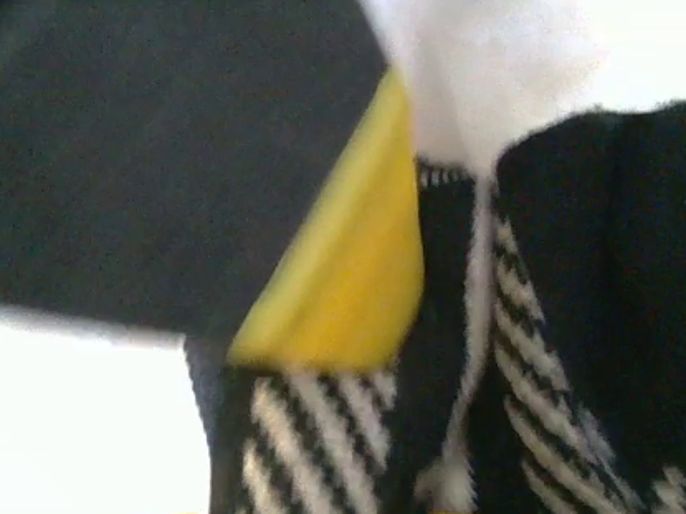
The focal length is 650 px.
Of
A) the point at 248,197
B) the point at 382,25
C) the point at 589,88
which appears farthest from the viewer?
the point at 382,25

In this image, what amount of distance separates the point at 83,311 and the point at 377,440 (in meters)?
0.045

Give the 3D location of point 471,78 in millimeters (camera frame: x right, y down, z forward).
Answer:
(23, -32, 121)

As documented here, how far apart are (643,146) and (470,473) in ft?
0.171

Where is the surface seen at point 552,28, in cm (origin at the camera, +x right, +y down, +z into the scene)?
(3.6, -3.9, 11.7)

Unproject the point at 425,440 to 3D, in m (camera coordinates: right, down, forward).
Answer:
(0.011, 0.025, 0.088)

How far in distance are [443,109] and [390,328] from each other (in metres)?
0.052

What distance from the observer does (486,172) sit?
116 millimetres

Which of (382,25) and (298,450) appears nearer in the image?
(298,450)

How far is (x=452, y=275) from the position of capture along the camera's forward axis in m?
0.095

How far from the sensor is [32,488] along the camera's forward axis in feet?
0.463

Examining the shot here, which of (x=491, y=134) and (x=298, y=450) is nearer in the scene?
(x=298, y=450)

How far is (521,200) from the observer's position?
0.092m

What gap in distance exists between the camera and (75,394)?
14.3 centimetres

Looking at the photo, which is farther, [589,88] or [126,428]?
[126,428]

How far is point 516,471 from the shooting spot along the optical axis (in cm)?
9.4

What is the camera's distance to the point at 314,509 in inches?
3.13

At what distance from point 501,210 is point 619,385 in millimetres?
29

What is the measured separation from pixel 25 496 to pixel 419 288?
0.110 metres

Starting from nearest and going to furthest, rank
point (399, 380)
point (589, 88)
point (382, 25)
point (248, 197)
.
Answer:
point (248, 197) < point (399, 380) < point (589, 88) < point (382, 25)

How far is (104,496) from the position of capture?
0.133 metres

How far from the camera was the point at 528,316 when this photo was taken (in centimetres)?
8.9

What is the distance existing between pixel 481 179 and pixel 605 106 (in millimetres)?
23
